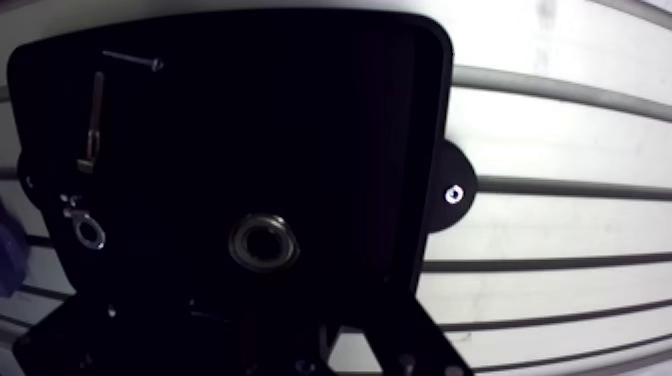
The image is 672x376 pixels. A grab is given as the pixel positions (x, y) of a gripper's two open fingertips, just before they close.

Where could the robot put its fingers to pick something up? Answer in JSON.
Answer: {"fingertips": [[69, 152], [133, 144]]}

